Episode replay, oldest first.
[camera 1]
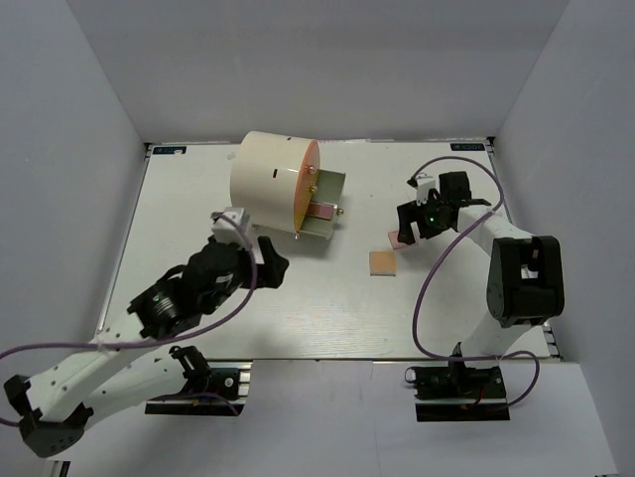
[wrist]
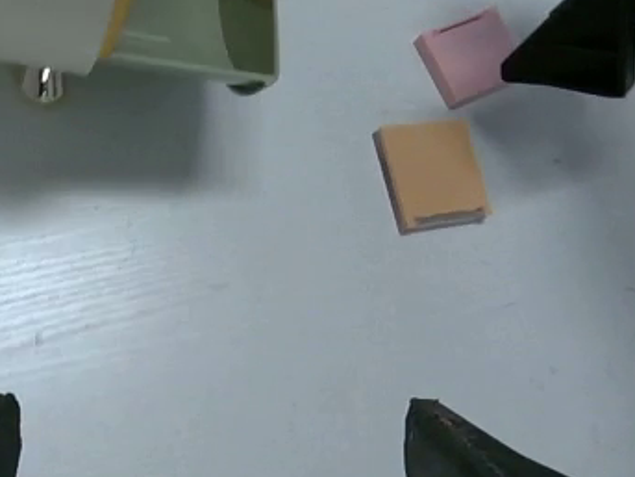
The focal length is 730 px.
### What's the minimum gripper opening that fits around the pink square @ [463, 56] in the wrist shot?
54 mm

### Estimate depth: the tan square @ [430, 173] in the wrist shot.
462 mm

